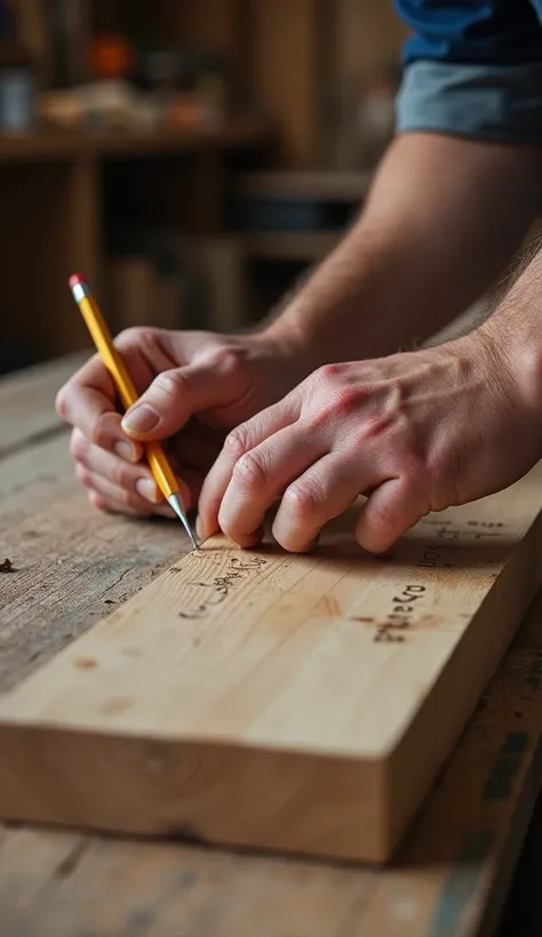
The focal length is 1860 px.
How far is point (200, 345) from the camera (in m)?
1.05
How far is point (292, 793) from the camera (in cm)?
70.6
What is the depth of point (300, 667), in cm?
76.0
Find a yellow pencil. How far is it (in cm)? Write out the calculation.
Position in the image: (128, 393)
Edge pixels: (76, 274), (197, 546)
Apparent span = √((197 - 76)² + (546 - 274)²) = 298 px
Actual span ≈ 16.5 cm
Distance = focal length × actual span / apparent span = 1860 × 16.5 / 298 = 103.0 cm
